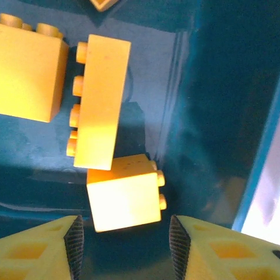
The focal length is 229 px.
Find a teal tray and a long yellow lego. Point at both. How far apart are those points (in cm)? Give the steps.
Teal tray: pixel (216, 87), depth ≈ 11.6 cm
Long yellow lego: pixel (99, 102), depth ≈ 10.9 cm
Gap across the image ≈ 5.9 cm
Depth gap = 11.6 − 10.9 = 0.7 cm
Total distance = √(gap across the image² + depth gap²) = √(5.9² + 0.7²) = 5.9 cm
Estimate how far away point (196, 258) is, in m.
0.062
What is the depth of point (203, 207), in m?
0.117
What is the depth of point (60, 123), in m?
0.141
